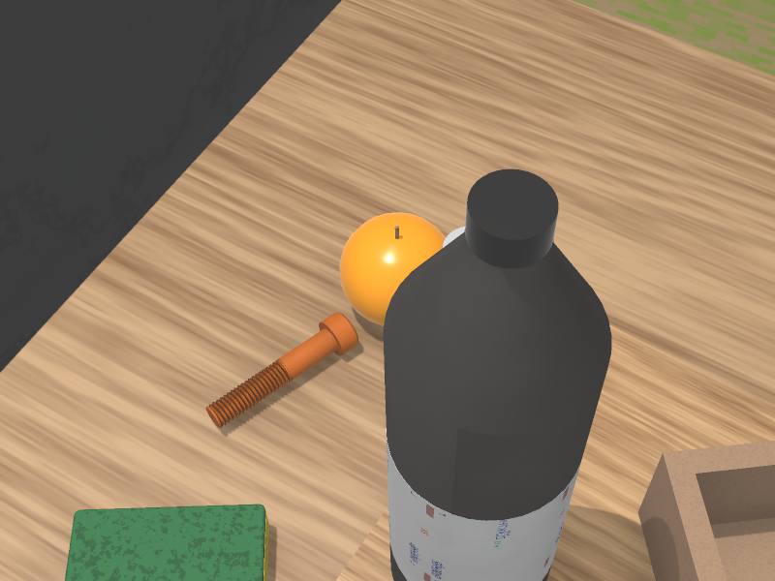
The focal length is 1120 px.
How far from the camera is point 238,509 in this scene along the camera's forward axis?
0.614 metres

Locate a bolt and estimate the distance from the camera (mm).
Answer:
(287, 368), 675 mm

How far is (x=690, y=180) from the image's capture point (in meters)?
0.779

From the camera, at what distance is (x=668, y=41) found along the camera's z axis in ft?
2.819

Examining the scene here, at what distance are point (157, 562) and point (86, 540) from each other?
42mm

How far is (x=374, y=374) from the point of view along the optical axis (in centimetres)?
69.3

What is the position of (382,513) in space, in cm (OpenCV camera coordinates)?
(-0.3, 12.8, 64.0)

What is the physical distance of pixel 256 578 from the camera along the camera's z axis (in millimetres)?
592

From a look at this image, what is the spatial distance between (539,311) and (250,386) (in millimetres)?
317

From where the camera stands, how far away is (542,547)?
519 mm

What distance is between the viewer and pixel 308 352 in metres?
0.680

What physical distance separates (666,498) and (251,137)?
1.314 feet

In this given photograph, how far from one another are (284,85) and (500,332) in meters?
0.495

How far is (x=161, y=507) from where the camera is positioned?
616mm

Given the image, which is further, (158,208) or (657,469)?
(158,208)

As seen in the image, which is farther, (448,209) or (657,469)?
(448,209)

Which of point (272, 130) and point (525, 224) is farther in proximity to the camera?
point (272, 130)

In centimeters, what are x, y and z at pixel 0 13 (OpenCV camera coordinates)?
(-21.5, -15.4, 62.2)
